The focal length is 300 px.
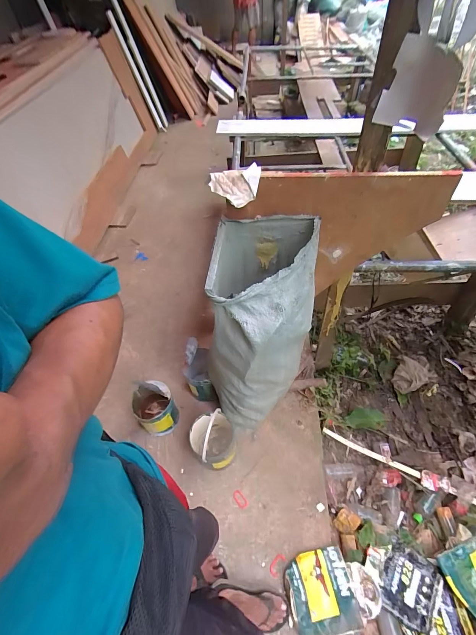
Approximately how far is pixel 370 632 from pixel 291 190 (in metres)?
1.466

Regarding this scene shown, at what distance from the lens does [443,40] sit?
52.0 cm

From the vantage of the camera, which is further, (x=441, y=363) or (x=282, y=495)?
(x=441, y=363)

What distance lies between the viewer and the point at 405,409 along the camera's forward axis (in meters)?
1.484

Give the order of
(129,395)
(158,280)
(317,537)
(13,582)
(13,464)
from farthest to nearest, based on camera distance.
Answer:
(158,280) → (129,395) → (317,537) → (13,582) → (13,464)

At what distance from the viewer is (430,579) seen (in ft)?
3.547

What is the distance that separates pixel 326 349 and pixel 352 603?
88.0cm

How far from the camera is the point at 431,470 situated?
1.244 m

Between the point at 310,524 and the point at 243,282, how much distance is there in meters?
0.899

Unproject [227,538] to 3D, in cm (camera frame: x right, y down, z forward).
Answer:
(-3.9, 78.7, 107.8)

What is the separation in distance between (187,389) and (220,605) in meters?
0.876

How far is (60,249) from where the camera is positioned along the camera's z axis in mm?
258

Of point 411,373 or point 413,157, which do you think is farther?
point 413,157

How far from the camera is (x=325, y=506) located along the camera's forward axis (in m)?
1.131

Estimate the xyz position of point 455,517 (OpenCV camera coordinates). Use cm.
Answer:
(86.3, 79.1, 120.1)

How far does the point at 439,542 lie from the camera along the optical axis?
3.739 feet

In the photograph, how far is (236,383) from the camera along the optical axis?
42.39 inches

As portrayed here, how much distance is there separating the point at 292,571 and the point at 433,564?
22.08 inches

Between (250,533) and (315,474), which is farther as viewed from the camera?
(315,474)

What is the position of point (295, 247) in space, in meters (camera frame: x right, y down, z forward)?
(0.179, -0.220, 0.950)

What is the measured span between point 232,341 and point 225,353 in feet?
0.195

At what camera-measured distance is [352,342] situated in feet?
5.029

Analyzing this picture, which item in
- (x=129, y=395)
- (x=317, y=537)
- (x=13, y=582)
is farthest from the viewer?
(x=129, y=395)
